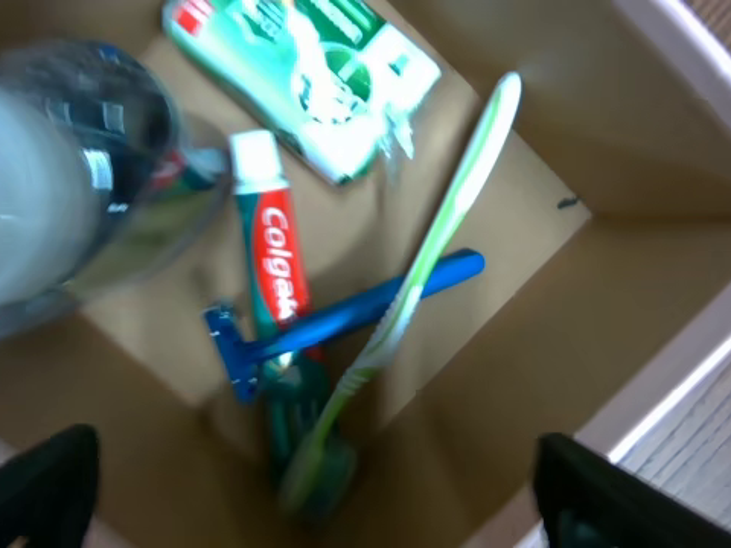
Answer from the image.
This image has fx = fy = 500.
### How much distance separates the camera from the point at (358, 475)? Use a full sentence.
The distance from the camera to the point at (358, 475) is 21.3 cm.

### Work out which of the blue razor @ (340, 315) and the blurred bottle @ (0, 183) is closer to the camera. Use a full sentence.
Of the blue razor @ (340, 315) and the blurred bottle @ (0, 183), the camera is closer to the blurred bottle.

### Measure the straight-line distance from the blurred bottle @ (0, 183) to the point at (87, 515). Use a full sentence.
Going straight from the blurred bottle @ (0, 183) to the point at (87, 515) covers 6.1 cm.

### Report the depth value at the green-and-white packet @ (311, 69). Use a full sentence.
From where the picture was taken, the green-and-white packet @ (311, 69) is about 17.3 cm away.

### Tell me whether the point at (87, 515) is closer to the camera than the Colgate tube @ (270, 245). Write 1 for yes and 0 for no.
1

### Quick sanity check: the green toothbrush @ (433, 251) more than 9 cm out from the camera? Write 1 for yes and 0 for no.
1

